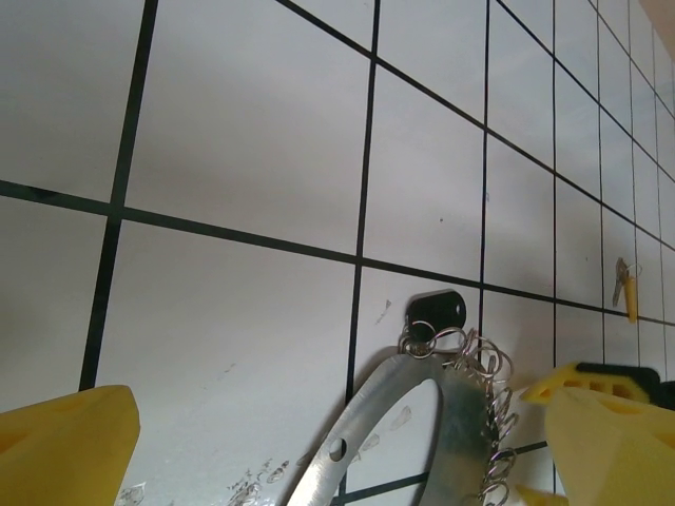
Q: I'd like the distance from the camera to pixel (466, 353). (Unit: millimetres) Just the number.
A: 233
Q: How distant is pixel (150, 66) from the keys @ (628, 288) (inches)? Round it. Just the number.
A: 18
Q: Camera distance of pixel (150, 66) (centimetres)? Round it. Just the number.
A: 13
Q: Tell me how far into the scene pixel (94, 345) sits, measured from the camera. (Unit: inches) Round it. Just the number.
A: 5
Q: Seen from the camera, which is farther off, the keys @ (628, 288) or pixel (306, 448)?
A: keys @ (628, 288)
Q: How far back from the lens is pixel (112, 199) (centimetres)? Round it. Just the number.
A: 12
